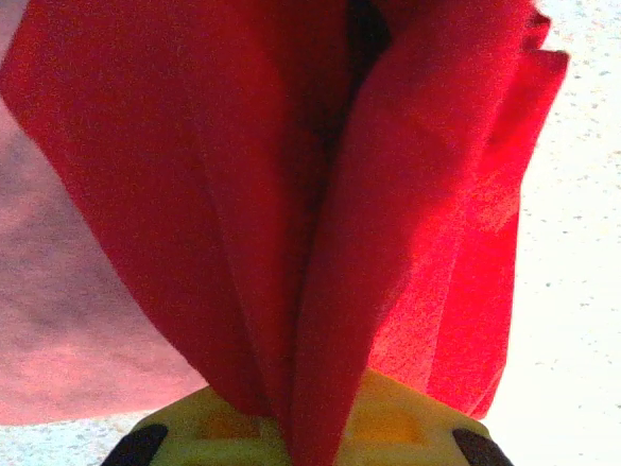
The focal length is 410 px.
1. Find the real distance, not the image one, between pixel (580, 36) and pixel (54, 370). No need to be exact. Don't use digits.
Thirty-three centimetres
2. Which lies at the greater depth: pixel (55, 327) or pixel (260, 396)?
Pixel (55, 327)
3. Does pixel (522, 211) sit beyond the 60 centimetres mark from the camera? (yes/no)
No
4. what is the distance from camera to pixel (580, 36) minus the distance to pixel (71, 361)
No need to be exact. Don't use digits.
Five centimetres
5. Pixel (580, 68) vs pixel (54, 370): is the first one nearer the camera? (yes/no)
No
